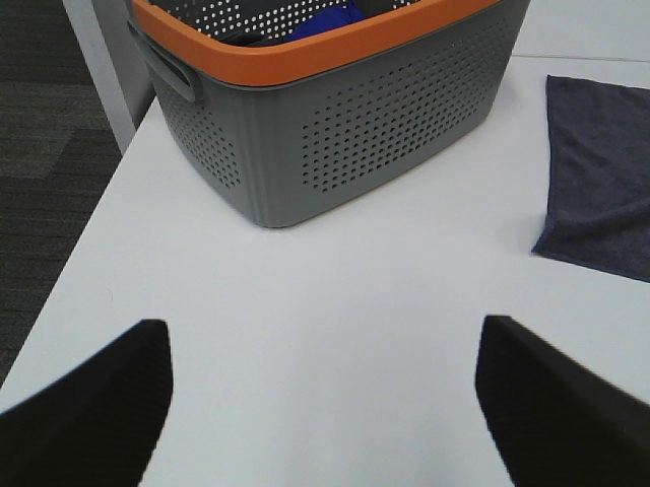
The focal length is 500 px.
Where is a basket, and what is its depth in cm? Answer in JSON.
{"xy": [295, 127], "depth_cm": 38.4}
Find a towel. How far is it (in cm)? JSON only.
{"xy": [596, 228], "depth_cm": 46.3}
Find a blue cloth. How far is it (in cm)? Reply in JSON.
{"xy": [335, 17], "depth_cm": 60.3}
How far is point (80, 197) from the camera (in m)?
1.511
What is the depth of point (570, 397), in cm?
8.3
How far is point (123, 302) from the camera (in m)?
0.427
